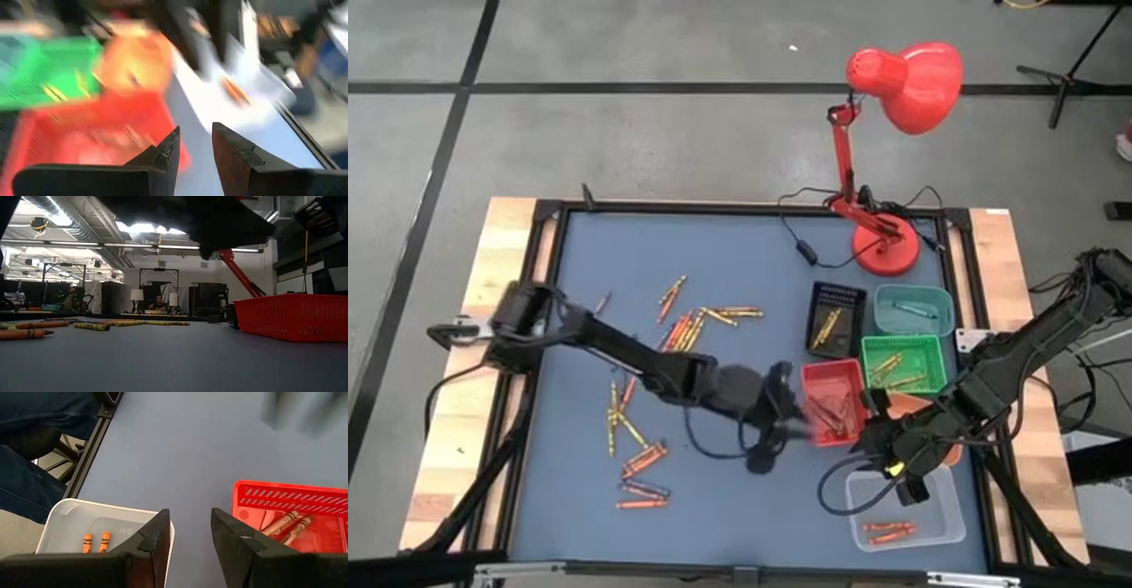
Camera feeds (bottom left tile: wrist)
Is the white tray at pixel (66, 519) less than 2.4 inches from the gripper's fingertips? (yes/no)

no

